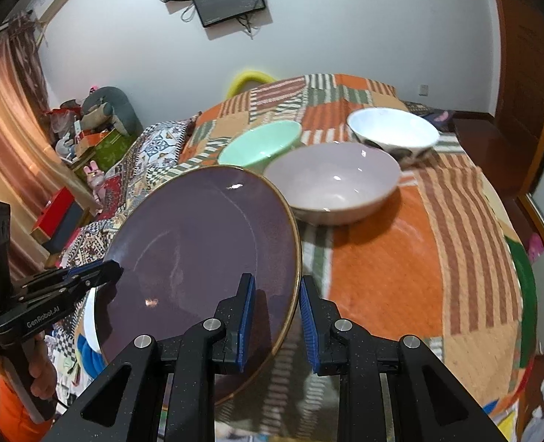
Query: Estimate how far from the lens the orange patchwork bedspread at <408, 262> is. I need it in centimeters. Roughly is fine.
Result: 19 centimeters.
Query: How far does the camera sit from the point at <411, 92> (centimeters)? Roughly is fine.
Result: 126 centimeters.
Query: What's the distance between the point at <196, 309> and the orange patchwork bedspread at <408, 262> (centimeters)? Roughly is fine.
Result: 19 centimeters.
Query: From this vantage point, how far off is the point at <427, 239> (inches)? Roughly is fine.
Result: 8 inches.
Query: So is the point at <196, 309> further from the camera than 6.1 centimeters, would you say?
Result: Yes.
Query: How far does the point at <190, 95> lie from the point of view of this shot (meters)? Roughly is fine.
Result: 1.35 meters.
